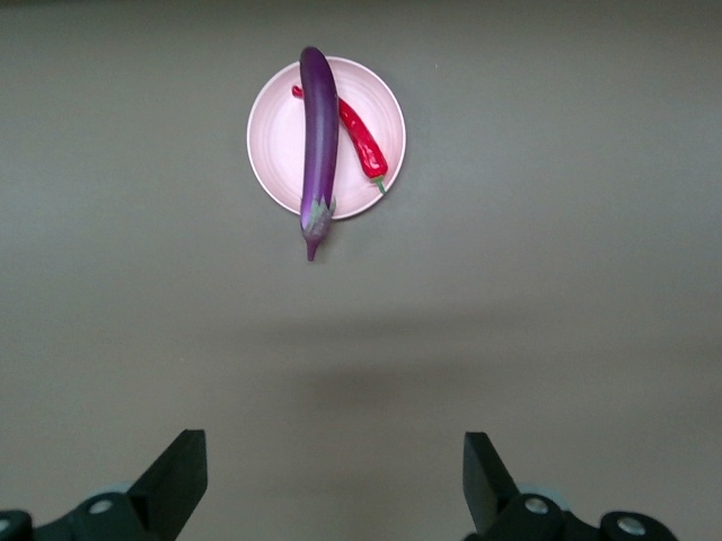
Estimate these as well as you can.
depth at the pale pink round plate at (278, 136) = 22.1 inches
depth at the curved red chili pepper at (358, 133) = 20.9 inches
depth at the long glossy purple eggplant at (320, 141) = 19.6 inches
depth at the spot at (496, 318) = 22.6 inches
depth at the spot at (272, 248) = 22.9 inches
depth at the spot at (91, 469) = 24.6 inches
